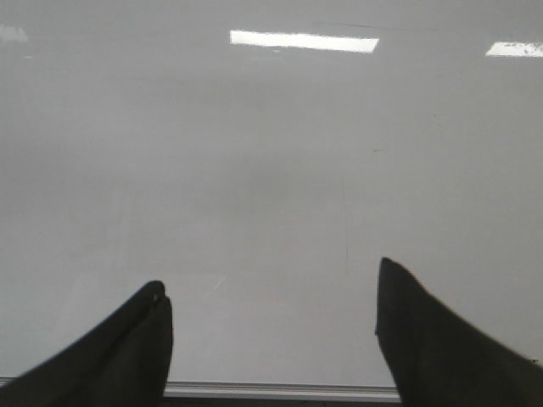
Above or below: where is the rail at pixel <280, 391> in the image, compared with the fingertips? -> Below.
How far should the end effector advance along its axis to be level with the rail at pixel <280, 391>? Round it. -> Approximately 9 inches.
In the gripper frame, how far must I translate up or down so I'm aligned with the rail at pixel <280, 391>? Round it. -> 10 inches down.
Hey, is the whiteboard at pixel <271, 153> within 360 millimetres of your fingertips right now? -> yep
